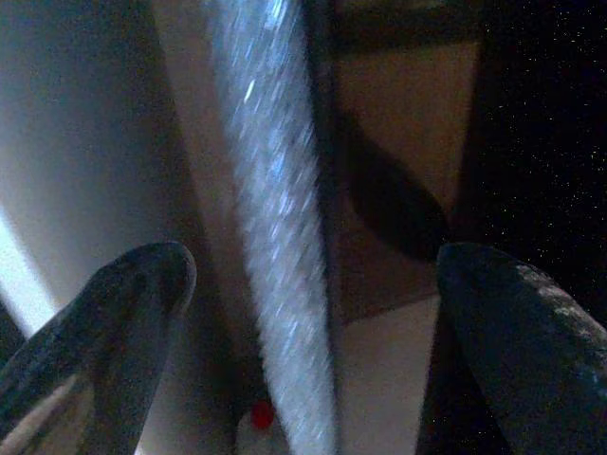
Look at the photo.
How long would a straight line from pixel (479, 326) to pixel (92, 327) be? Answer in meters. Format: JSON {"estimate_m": 0.074}
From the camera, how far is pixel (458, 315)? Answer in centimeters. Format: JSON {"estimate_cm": 9.0}
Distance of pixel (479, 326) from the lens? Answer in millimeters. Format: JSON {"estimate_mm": 80}
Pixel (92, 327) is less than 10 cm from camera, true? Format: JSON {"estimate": true}
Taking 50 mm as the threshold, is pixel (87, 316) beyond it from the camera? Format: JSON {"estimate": true}
